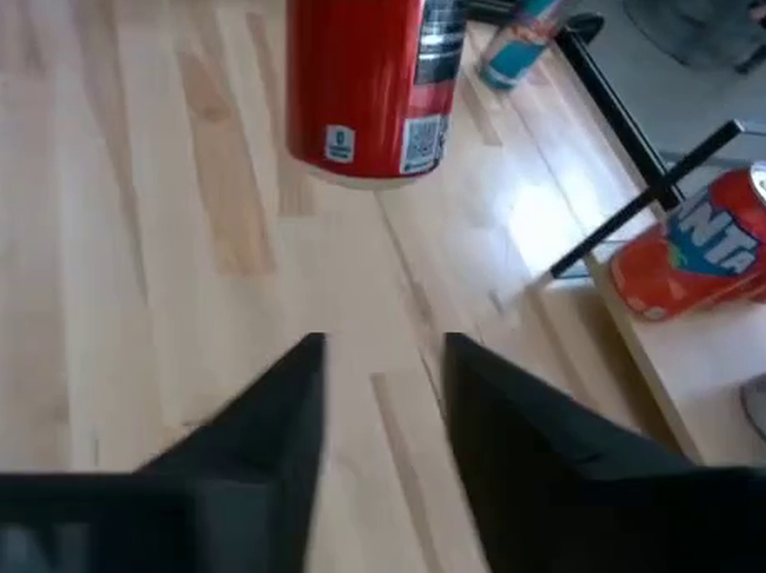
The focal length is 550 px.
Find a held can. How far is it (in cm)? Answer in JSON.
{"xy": [363, 72], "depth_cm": 18.1}
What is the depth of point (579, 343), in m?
0.44
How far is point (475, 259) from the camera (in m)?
0.45
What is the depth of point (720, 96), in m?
2.88
